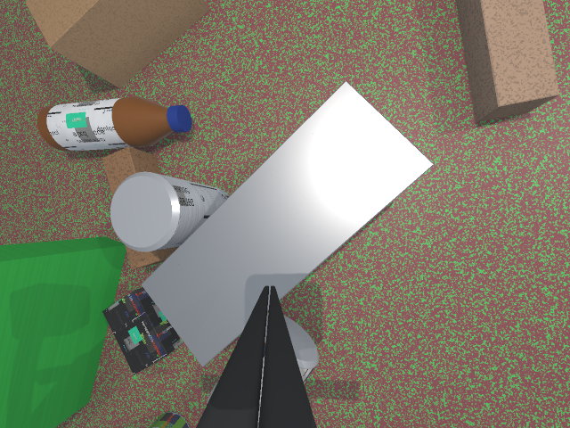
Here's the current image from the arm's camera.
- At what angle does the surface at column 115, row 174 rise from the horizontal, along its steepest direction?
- Roughly 0 deg
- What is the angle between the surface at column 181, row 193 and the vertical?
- Roughly 1 deg
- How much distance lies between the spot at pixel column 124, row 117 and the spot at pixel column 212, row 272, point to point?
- Roughly 214 millimeters
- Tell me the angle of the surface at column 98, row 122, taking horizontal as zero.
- Roughly 16 deg
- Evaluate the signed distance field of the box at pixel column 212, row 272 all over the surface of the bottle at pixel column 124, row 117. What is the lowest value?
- Roughly 125 millimeters
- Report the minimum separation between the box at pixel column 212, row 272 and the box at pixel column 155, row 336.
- Roughly 84 millimeters
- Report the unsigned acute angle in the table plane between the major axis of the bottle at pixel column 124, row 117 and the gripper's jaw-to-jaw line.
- Roughly 0 deg
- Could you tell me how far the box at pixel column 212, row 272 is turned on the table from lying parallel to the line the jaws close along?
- Roughly 42 deg
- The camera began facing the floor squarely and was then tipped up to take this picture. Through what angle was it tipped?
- Roughly 12 deg
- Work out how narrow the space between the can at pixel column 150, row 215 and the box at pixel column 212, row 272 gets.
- Roughly 7 millimeters
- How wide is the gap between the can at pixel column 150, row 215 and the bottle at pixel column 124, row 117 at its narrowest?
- Roughly 66 millimeters
